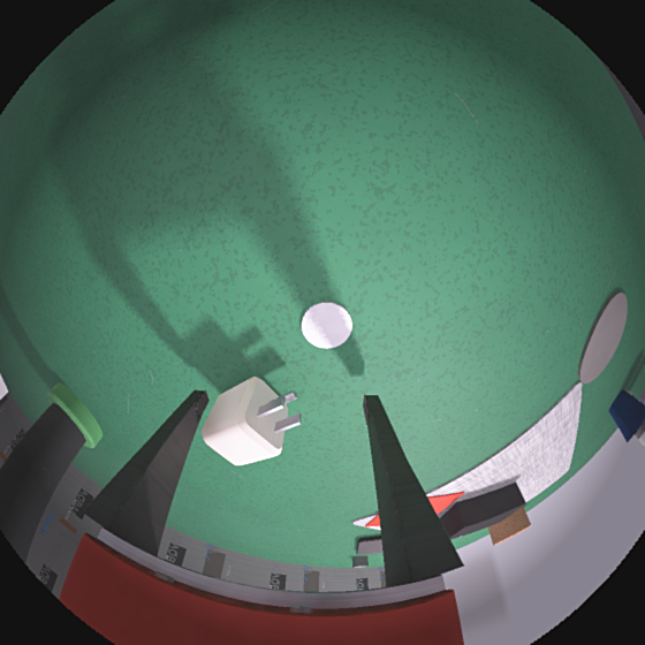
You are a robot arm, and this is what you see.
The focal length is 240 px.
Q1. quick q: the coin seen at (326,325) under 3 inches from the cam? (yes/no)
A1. No

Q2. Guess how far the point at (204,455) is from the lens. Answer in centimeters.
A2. ~16.7 centimeters

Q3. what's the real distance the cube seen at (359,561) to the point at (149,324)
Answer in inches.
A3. ~24.7 inches

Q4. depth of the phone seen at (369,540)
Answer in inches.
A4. ~10.1 inches

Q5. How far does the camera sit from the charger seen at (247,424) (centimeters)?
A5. ~9.4 centimeters

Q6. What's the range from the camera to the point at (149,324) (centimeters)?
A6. ~11.4 centimeters

